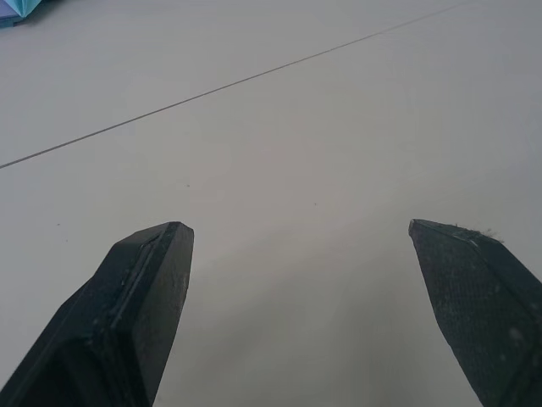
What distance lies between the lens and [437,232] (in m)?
0.09

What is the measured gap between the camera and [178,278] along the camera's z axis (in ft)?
0.28

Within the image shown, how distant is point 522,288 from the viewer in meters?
0.06

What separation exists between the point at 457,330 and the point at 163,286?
2.66 inches

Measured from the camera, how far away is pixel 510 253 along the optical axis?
6.9 cm

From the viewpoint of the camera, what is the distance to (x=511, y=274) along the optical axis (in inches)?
2.50

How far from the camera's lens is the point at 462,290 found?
7.4cm

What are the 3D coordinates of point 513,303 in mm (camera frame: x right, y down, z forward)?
(44, 18, 59)

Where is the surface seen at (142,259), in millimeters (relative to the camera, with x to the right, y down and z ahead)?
(-26, 12, 68)

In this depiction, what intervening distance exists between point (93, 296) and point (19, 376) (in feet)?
0.05

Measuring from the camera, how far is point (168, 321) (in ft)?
0.25

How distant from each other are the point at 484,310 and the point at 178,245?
7.0 centimetres

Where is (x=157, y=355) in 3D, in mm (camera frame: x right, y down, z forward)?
(-23, 31, 68)

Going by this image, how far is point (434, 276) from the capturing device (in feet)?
0.29

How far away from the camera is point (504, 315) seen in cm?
6.1
